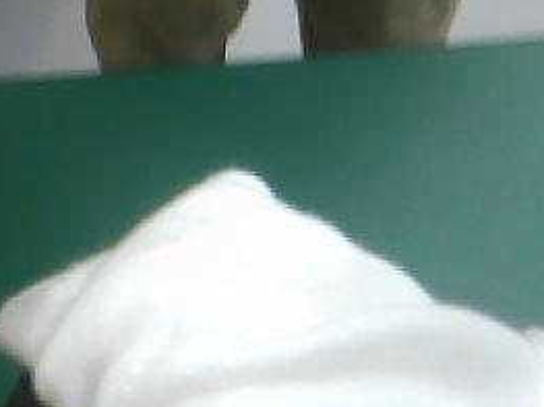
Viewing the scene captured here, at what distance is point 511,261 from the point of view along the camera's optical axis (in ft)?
1.93

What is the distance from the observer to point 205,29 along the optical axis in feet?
2.99

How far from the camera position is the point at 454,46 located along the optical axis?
2.197ft

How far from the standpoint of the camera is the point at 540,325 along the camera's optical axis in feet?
1.87

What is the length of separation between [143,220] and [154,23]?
348 mm

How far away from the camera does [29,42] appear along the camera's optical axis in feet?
6.07

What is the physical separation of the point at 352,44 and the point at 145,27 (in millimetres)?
198

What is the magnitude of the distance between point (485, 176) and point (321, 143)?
9.4 cm

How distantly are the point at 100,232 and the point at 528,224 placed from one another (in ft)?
0.78

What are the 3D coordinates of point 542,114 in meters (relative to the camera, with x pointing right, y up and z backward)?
(0.158, 0.054, -0.640)

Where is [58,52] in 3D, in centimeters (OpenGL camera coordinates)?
(-38.9, 27.9, -184.2)

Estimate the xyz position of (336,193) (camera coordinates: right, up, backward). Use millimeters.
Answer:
(37, 6, -609)

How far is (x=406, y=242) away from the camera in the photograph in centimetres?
59.3

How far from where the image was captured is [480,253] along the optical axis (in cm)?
59.0

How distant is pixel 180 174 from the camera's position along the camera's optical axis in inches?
24.16

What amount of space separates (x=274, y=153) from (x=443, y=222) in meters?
0.10

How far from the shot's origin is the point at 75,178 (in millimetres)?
610
